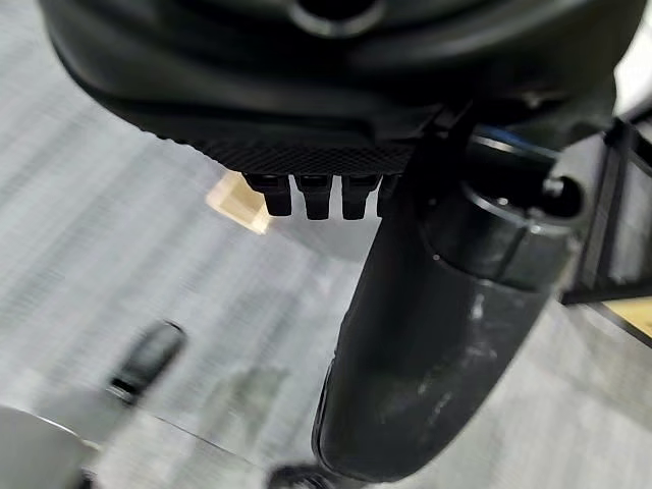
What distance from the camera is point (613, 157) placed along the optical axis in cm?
95.2

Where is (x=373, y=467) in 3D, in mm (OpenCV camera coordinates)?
(6, 44, 65)

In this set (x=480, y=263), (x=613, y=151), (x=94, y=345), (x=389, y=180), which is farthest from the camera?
(x=613, y=151)

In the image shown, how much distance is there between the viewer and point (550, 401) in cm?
71.6

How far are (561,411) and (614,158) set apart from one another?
0.776 meters

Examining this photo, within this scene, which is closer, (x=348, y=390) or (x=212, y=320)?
(x=348, y=390)

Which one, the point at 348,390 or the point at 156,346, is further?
the point at 156,346

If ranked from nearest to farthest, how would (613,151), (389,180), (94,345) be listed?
(389,180) → (94,345) → (613,151)

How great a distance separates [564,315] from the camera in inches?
30.87

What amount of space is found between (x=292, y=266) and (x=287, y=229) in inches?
3.13

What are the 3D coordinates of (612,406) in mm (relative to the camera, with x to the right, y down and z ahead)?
(665, 369, 753)

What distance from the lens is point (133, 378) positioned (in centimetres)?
51.1

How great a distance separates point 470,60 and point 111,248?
2.202 feet

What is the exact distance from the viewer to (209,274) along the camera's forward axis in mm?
583

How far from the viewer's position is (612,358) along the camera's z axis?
78.7 cm

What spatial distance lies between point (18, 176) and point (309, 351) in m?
0.619

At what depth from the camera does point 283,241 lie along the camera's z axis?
24.99 inches

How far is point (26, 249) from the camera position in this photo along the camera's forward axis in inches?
20.52

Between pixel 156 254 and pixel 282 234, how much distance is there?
0.235 metres

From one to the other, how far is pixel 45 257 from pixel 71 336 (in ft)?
0.485

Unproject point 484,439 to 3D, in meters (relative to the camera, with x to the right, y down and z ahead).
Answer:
(0.300, 0.386, 0.652)

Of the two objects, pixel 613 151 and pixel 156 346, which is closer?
pixel 156 346

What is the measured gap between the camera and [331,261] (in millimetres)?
649
